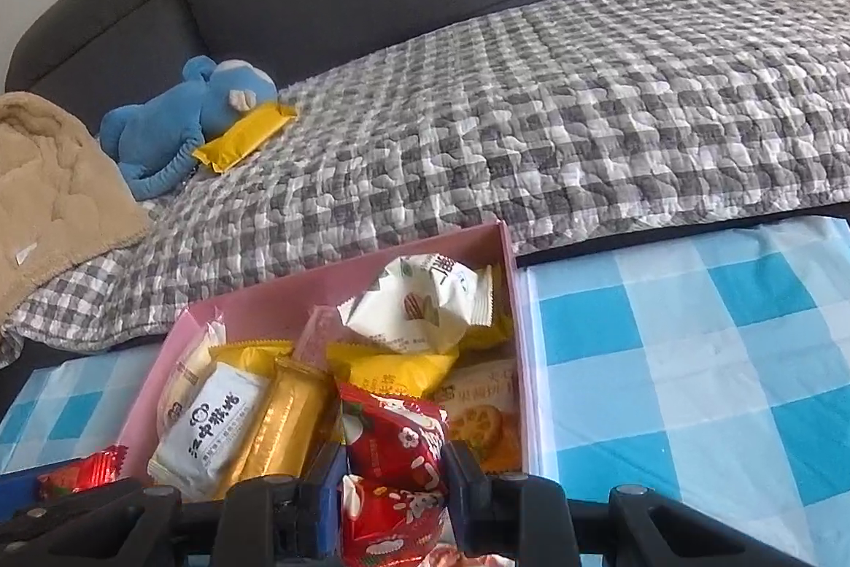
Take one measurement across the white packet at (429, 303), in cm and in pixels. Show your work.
True size ~ 7.5 cm
Endpoints: (343, 303), (492, 303)
Size in the image = 492 - 343 = 149 px
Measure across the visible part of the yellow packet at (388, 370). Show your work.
True size ~ 6.3 cm
Endpoints: (329, 368), (447, 373)
Size in the image = sqrt((447 - 329)**2 + (373 - 368)**2) = 118 px
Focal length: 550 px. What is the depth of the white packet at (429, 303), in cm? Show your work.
Distance from the camera = focal length * true size / size in the image = 550 * 7.5 / 149 = 27.7 cm
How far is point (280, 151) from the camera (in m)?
0.550
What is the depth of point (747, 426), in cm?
21.5
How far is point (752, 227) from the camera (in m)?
0.306
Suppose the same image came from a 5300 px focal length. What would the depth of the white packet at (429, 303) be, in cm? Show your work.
Distance from the camera = focal length * true size / size in the image = 5300 * 7.5 / 149 = 266.8 cm
